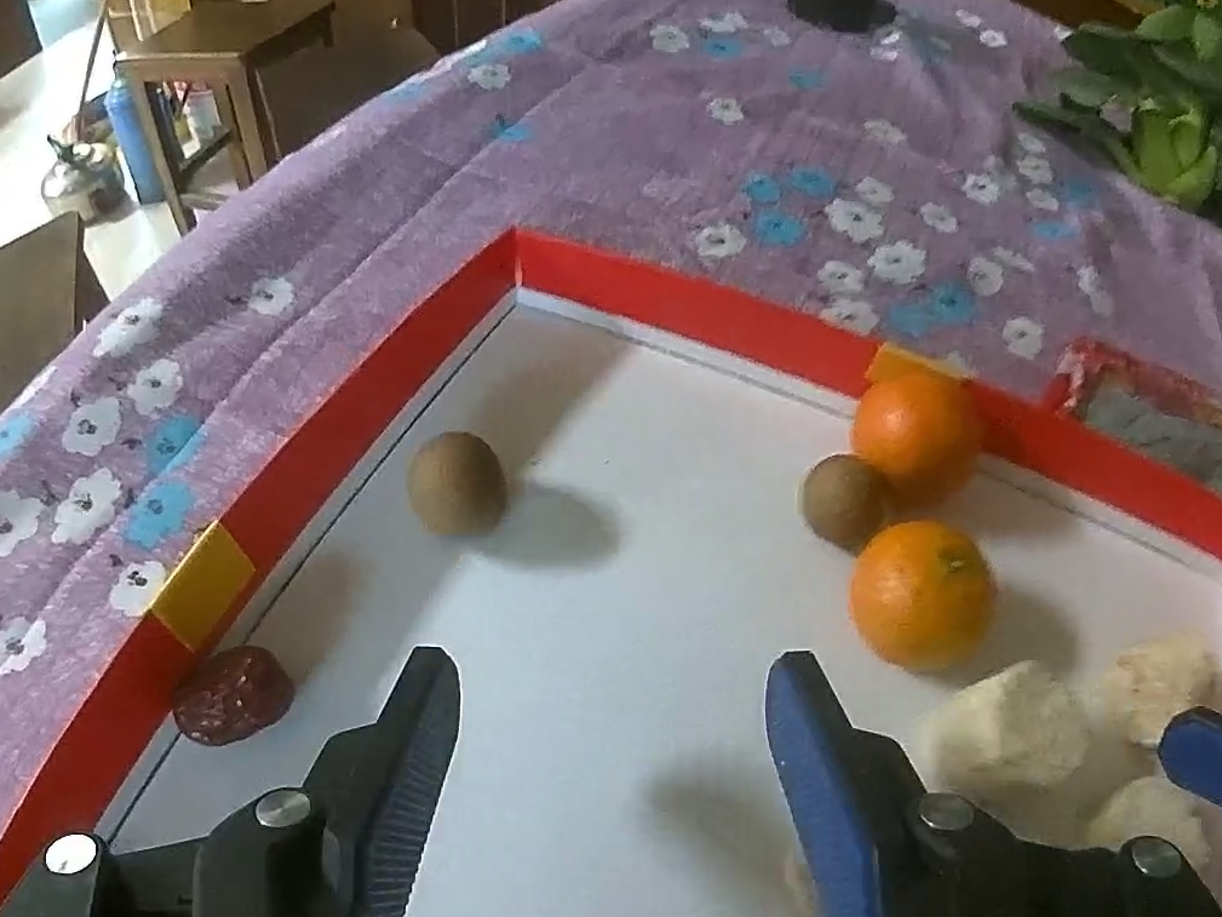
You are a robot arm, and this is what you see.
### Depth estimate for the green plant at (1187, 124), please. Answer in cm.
27.9 cm

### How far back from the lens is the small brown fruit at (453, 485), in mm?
164 mm

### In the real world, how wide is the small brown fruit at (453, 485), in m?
0.023 m

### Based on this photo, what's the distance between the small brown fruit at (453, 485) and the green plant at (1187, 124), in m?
0.420 m

